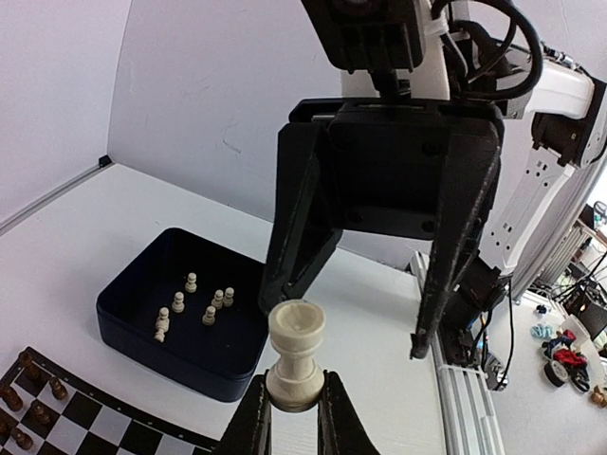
Operator: How far into the scene is pixel column 166, row 206, counting from the camera?
A) 57.2cm B) 111.1cm
Robot: A)
Operator: How far into the scene is pixel column 301, row 52, counting from the camera?
A) 52.4cm B) 79.1cm
Robot: A)
Operator: How far into the scene is pixel column 329, row 405, counting from the camera?
A) 7.2cm B) 0.8cm C) 1.7cm D) 3.5cm
Robot: A)
